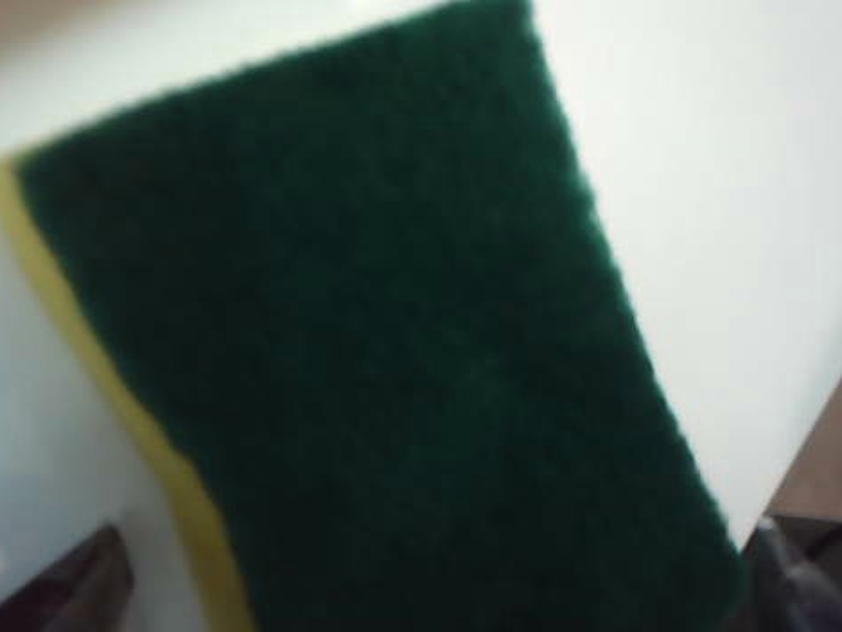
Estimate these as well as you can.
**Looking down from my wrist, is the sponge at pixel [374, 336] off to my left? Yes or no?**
yes

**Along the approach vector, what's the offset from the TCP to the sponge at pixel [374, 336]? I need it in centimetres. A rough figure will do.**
4

